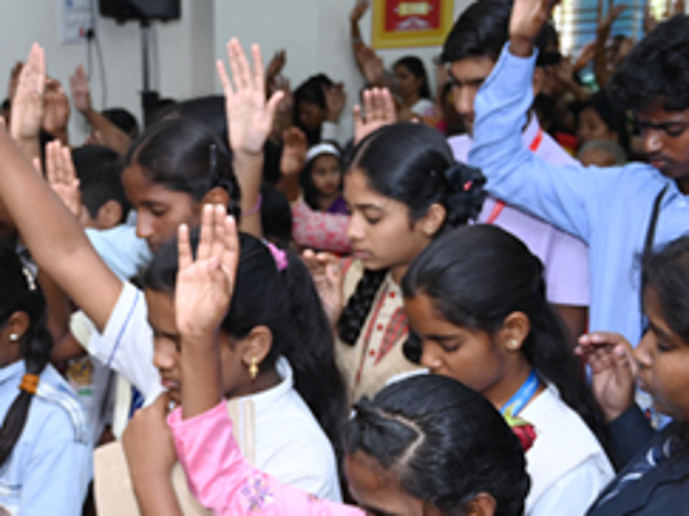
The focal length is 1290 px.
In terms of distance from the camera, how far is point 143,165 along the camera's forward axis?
2458 millimetres

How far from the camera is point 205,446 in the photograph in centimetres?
169

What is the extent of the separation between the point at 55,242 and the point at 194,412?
0.50 meters

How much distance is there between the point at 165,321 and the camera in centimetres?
195

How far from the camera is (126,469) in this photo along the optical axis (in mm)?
1943

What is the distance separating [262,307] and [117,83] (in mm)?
4951

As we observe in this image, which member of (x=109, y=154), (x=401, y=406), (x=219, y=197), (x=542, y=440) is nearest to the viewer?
(x=401, y=406)

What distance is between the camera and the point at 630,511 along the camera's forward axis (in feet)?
5.54

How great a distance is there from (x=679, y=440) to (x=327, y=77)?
5210 millimetres

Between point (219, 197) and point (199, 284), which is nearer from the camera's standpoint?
point (199, 284)

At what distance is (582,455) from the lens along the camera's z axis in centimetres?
189

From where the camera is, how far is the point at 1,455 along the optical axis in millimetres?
2142

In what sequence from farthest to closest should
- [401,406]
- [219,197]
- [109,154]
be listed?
[109,154] > [219,197] > [401,406]

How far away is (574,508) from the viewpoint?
1845mm

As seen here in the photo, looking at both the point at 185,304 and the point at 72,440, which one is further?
the point at 72,440

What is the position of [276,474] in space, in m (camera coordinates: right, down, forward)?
(-0.10, 0.31, 1.86)

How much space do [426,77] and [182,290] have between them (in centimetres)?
625

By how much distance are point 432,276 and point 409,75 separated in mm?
5251

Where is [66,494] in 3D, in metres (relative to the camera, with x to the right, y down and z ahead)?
(-0.47, 0.40, 2.16)

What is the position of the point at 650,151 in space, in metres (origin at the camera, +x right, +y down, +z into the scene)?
(0.55, -0.19, 2.47)

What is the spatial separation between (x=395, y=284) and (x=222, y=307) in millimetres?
870

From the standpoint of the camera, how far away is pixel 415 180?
2428mm

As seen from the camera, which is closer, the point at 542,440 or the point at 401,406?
the point at 401,406
